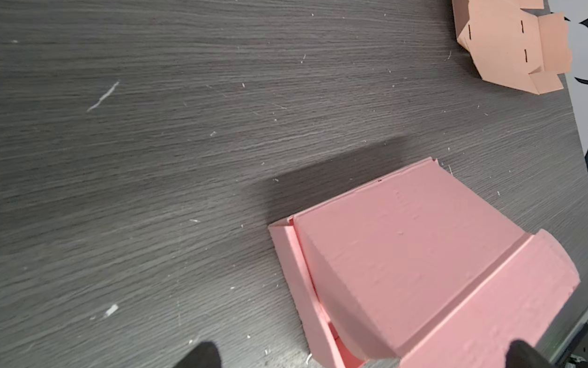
Taking depth into account, pixel column 432, row 86 and the box at column 404, row 264 are 9.1 inches apart.
Between the box at column 404, row 264 and pixel column 241, row 222, the one lying at greater depth is pixel column 241, row 222.
Measured from the camera, the closer of pixel column 443, row 147 and pixel column 115, row 123 is pixel column 115, row 123.
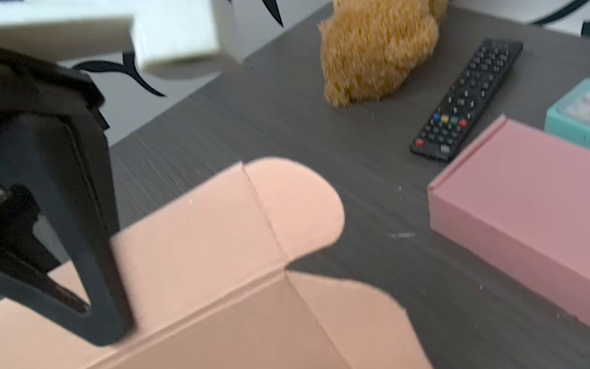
Taking depth into account, pixel column 301, row 281 and the closed pink box at column 554, row 214 are 8.9 inches apart.
Between pixel column 499, row 103 and the closed pink box at column 554, row 214, the one lying at greater depth is pixel column 499, row 103.
Measured from the camera, the closer of pixel column 264, row 88 and pixel column 408, row 205 is pixel column 408, row 205.
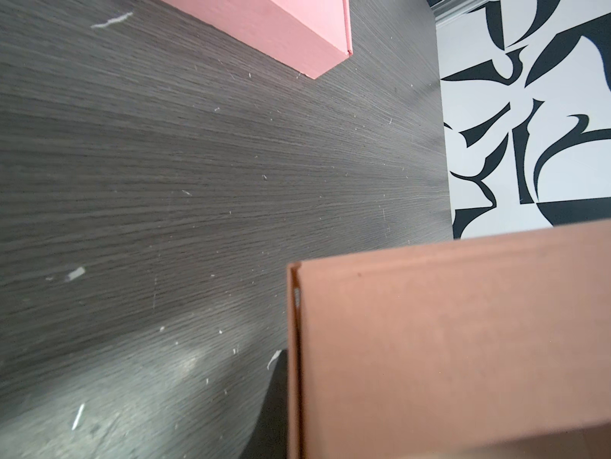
Taking depth into account, pixel column 204, row 420 and the box at column 460, row 337 are 6.2 inches apart.
Between pixel column 152, row 238 and the box at column 460, row 337, the one lying at greater depth is pixel column 152, row 238.
Measured from the camera, the closer of pixel column 315, row 276 and pixel column 238, row 159 is pixel column 315, row 276.
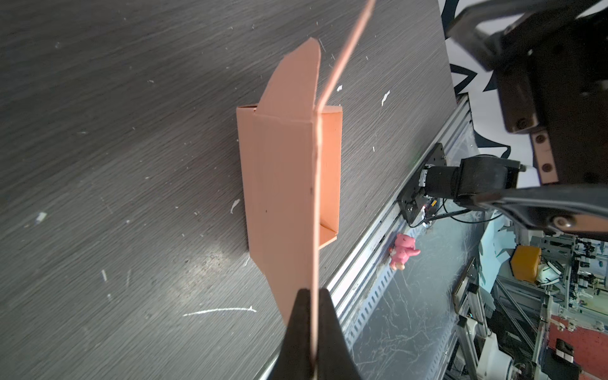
Taking depth into account, pixel column 167, row 27 and pixel column 378, row 299 are 18.5 inches apart.
Between pixel column 143, row 253 and pixel column 227, row 96, the one lying at greater depth is pixel column 227, row 96.
Measured from the camera, the closer of pixel column 449, row 263 and pixel column 167, row 27 is pixel column 167, row 27.
